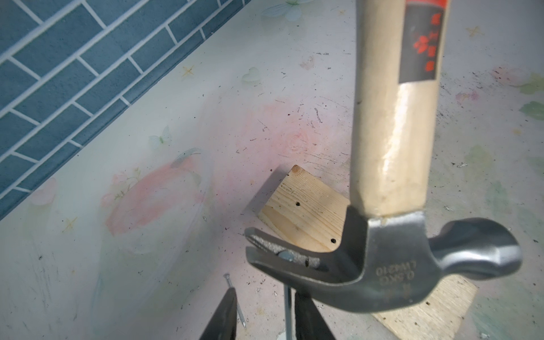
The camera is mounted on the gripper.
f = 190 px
Give me the side offset to the handle at x=401, y=29, measured from the fingertips. (Unit: inches) No need to be exact.
Answer: 2 in right
Give me the side offset to the pale wooden block at x=306, y=224, measured from the fingertips. (Unit: inches) No need to be exact.
Answer: 2 in right
in gripper-cam coordinates, is the handle at x=401, y=29 an up move or a down move?
Answer: up
